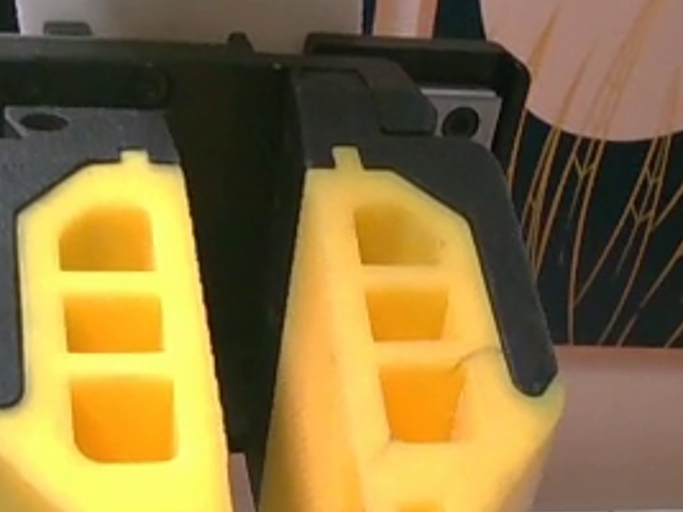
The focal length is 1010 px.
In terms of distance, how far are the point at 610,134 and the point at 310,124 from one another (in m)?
0.688

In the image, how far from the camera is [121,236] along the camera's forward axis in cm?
12.1

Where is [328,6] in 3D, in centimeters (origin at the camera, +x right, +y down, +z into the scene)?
(-0.2, -3.8, 16.4)

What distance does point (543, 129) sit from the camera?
0.776 metres

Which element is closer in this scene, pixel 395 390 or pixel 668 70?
pixel 395 390

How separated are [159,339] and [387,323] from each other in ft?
0.089

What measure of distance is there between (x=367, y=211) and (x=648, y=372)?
0.774m

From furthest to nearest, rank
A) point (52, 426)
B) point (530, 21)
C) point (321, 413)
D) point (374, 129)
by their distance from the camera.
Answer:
1. point (530, 21)
2. point (374, 129)
3. point (321, 413)
4. point (52, 426)

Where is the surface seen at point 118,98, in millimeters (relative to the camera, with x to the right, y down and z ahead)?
(-31, -21, 140)

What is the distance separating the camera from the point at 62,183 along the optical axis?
0.393 feet

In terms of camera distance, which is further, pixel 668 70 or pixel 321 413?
pixel 668 70

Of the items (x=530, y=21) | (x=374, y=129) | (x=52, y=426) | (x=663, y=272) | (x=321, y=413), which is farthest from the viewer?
(x=663, y=272)

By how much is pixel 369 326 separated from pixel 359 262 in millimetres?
18

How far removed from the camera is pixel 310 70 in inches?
5.82

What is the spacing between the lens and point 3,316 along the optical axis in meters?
0.104

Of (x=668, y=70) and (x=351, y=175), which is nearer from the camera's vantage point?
(x=351, y=175)

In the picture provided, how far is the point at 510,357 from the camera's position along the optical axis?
0.116 meters

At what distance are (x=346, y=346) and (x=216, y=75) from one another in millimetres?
50

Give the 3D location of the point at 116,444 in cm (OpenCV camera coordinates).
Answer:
(-2.4, 2.0, 10.5)

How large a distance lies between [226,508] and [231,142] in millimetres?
66

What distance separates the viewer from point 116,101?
0.459ft

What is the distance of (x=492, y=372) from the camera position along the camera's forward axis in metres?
0.115

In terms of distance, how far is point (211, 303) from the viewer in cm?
15.8
